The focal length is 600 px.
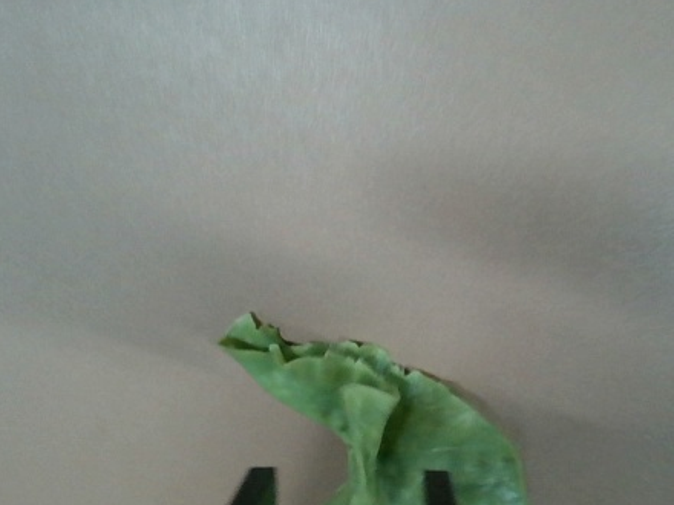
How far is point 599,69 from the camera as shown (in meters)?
0.194

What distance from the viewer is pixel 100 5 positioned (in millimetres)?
223

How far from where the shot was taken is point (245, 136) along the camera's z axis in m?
0.222

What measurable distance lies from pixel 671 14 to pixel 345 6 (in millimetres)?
106

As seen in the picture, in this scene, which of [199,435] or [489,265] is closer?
[489,265]

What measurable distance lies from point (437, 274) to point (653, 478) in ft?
0.386

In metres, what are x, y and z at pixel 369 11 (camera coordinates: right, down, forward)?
(0.011, -0.081, 0.205)

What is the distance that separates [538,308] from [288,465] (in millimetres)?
122

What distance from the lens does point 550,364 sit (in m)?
0.216

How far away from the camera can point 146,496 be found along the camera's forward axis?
26.3cm

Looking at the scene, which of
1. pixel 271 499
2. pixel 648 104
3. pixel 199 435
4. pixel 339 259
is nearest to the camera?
pixel 271 499

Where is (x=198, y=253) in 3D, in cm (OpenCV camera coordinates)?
(-5.3, 0.1, 23.5)

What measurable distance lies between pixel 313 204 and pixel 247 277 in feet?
0.129

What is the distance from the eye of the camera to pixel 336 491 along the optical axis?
245mm

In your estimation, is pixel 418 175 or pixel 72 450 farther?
pixel 72 450

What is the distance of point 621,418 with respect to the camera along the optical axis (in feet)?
0.704

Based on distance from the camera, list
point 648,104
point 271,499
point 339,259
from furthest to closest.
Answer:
1. point 339,259
2. point 648,104
3. point 271,499

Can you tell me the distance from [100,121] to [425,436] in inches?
6.72

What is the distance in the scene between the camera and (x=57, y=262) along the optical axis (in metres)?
0.247

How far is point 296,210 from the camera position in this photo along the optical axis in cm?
22.4

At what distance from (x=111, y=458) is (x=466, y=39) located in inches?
8.83

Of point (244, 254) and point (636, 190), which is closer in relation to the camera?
point (636, 190)

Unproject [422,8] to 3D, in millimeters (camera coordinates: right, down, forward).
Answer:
(29, -81, 201)
